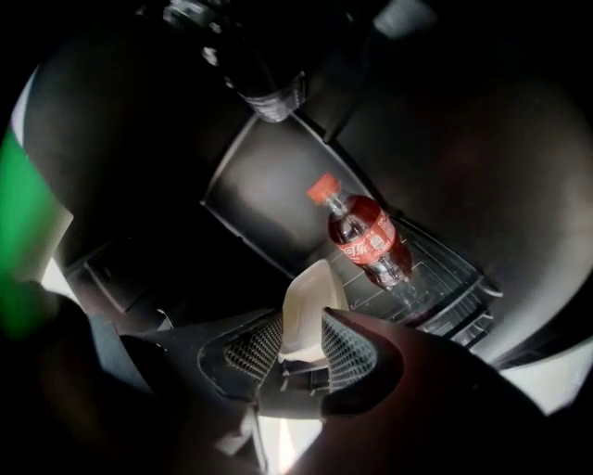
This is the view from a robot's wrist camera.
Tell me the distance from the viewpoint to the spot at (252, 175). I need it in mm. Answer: Its depth is about 300 mm.
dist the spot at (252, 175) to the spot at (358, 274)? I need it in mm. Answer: Looks like 363 mm.
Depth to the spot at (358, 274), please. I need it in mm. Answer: Approximately 352 mm.
